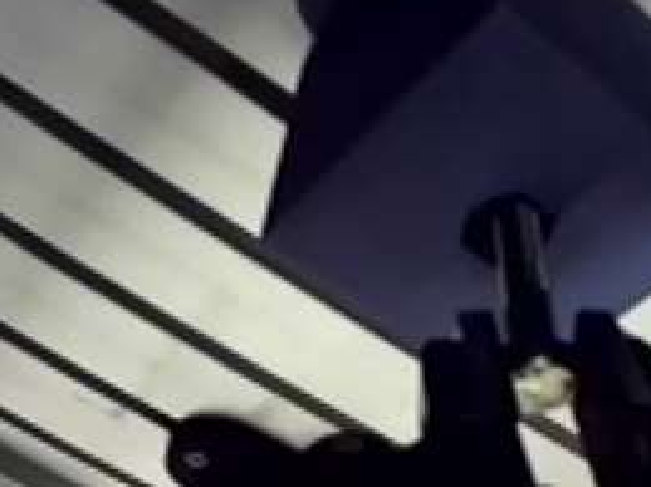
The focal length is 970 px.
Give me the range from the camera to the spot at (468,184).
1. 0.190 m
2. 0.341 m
1.
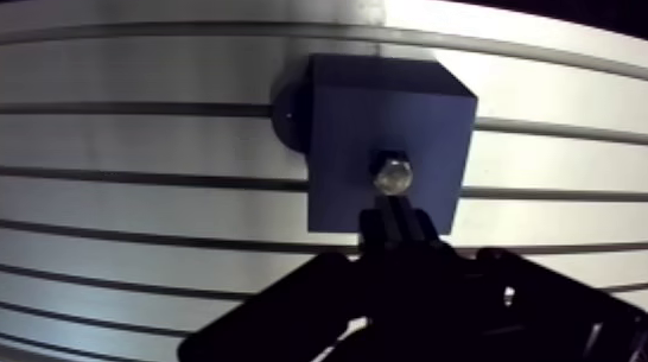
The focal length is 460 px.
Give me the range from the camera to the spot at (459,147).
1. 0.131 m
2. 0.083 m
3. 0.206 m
3.
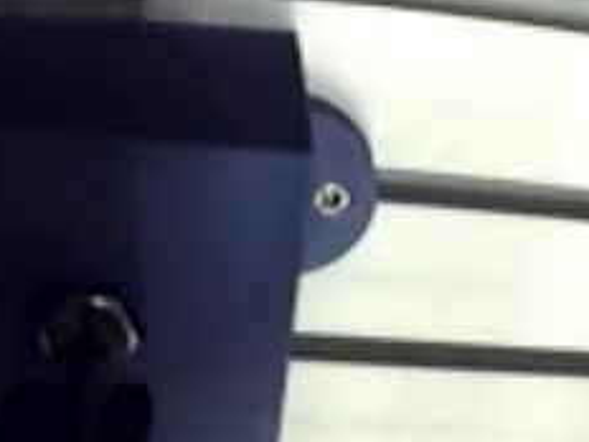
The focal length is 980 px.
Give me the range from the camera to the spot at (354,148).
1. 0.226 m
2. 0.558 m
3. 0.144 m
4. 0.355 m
1.
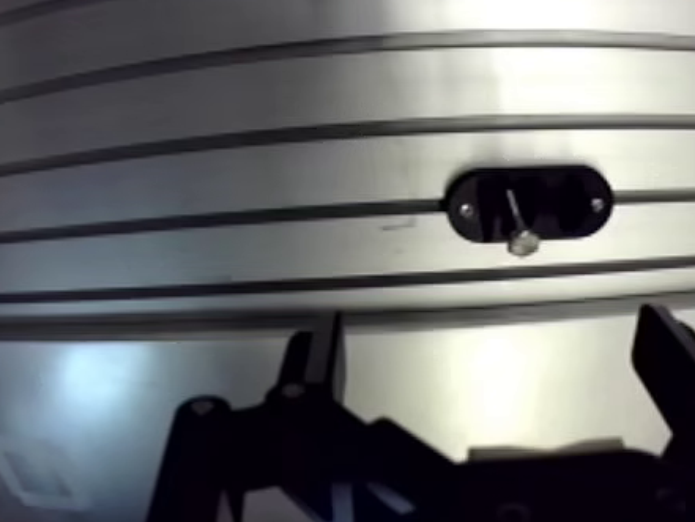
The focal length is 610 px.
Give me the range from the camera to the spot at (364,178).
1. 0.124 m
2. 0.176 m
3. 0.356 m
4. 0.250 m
3.
